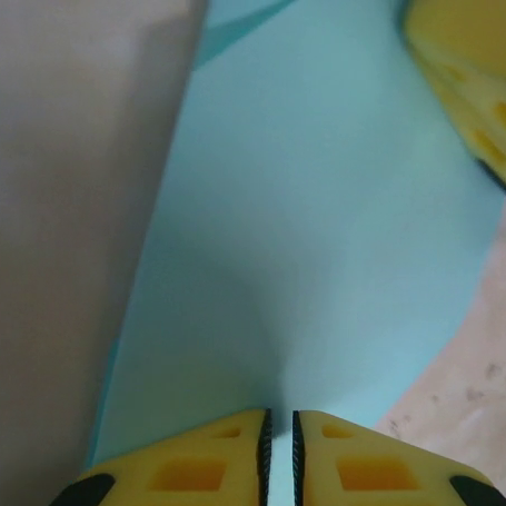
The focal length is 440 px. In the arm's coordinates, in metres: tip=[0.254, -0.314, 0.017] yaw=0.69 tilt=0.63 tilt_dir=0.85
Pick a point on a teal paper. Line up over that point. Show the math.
Teal paper: at (326, 217)
Spot straight below the gripper: (274, 422)
Error right in the image ≈ 0.012 m
Error up in the image ≈ 0.044 m
Image right, in the arm's axes = (cos(yaw), sin(yaw)) = (cos(0.69), sin(0.69)) = (0.771, 0.637)
Image up, in the arm's axes = (-sin(yaw), cos(yaw)) = (-0.637, 0.771)
Move = error right · image right + error up · image up = 0.012 · (0.771, 0.637) + 0.044 · (-0.637, 0.771) = (-0.019, 0.042) m
New position = tip + move = (0.254, -0.314) + (-0.019, 0.042) = (0.235, -0.272) m
Length of the move = √((-0.019)² + 0.042²) = 0.046 m
Already lined up (within 0.02 m)? 0.046 ≥ 0.02, so no
